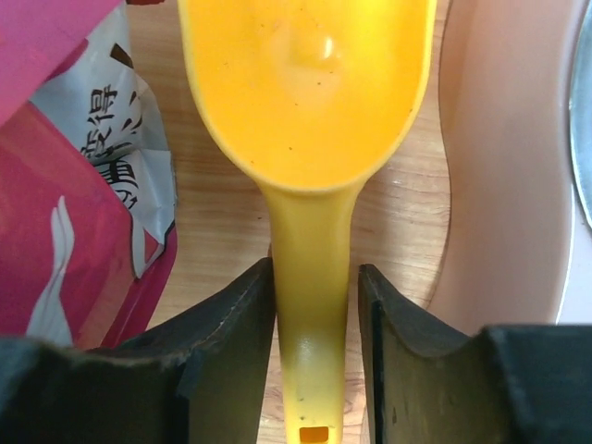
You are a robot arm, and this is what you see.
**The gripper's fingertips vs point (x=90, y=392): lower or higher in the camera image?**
In the camera image, the gripper's fingertips appear higher than point (x=90, y=392).

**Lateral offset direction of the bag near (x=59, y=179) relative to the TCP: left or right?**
Hmm, left.

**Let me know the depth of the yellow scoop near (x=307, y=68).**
Approximately 3.7 in.

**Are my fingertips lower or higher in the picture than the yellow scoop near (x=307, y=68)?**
In the picture, the fingertips appear lower than the yellow scoop near (x=307, y=68).

